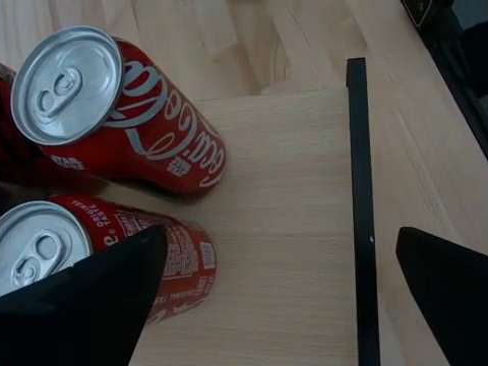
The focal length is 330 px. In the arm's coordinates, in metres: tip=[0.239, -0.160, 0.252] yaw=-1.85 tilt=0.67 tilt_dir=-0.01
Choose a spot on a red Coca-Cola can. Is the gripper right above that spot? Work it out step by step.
Red Coca-Cola can: at (103, 111)
Where the gripper would land: (307, 263)
Error right in the image ≈ -0.068 m
Error up in the image ≈ 0.051 m
Image right, in the arm's axes = (cos(yaw), sin(yaw)) = (cos(-1.85), sin(-1.85)) = (-0.276, -0.961)
Image up, in the arm's axes = (-sin(yaw), cos(yaw)) = (0.961, -0.276)
Move = error right × image right + error up × image up = -0.068 × (-0.276, -0.961) + 0.051 × (0.961, -0.276) = (0.068, 0.051) m
New position = tip + move = (0.239, -0.160) + (0.068, 0.051) = (0.307, -0.109) m
Length of the move = √(0.068² + 0.051²) = 0.085 m
Lined up (within 0.02 m)? 0.085 ≥ 0.02, so no
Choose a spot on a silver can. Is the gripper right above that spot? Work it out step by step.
Silver can: at (35, 243)
Where the gripper would land: (307, 263)
Error right in the image ≈ -0.090 m
Error up in the image ≈ 0.001 m
Image right, in the arm's axes = (cos(yaw), sin(yaw)) = (cos(-1.85), sin(-1.85)) = (-0.276, -0.961)
Image up, in the arm's axes = (-sin(yaw), cos(yaw)) = (0.961, -0.276)
Move = error right × image right + error up × image up = -0.090 × (-0.276, -0.961) + 0.001 × (0.961, -0.276) = (0.026, 0.086) m
New position = tip + move = (0.239, -0.160) + (0.026, 0.086) = (0.265, -0.074) m
Length of the move = √(0.026² + 0.086²) = 0.090 m
Lined up (within 0.02 m)? 0.090 ≥ 0.02, so no
